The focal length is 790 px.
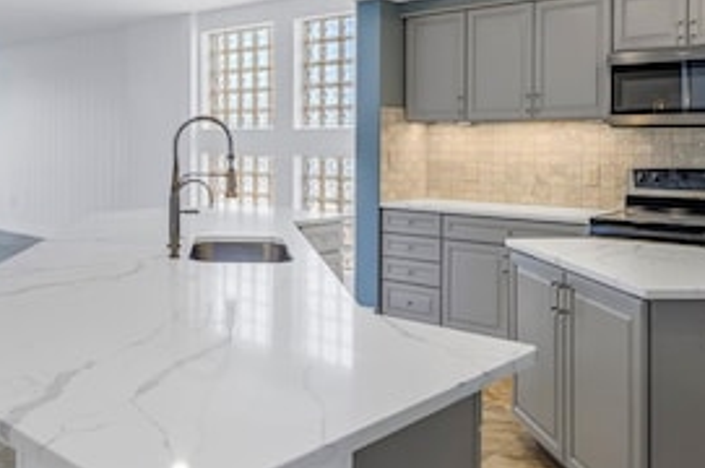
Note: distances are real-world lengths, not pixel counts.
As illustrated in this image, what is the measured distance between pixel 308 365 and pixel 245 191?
608 cm

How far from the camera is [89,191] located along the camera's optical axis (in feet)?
29.9

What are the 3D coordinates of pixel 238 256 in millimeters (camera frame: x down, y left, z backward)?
(91, 485, -3245)

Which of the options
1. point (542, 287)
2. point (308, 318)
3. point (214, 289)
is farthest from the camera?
point (542, 287)

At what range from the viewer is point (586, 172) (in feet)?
17.8

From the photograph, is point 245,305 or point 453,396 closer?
point 453,396

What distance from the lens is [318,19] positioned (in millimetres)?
6835

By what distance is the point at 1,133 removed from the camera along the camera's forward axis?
34.2ft

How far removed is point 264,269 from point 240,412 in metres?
1.39

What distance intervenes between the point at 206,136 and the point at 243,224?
4198 mm

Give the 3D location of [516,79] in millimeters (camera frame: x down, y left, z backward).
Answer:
(-1011, -1025, -5381)

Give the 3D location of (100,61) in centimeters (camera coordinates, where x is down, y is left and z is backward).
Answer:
(-203, 297, -890)

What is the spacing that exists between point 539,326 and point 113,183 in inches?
258

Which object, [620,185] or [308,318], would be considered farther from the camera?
[620,185]

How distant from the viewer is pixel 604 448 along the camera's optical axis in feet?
9.55

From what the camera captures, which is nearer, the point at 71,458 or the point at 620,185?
the point at 71,458

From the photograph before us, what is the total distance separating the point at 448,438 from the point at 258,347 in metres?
0.41

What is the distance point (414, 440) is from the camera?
1.49m

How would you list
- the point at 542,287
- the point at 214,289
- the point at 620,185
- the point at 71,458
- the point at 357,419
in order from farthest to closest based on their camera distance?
the point at 620,185 > the point at 542,287 > the point at 214,289 > the point at 357,419 > the point at 71,458

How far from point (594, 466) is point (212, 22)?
233 inches

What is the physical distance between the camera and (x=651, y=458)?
271 cm

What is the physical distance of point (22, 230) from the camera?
10171mm

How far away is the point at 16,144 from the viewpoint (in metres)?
10.2
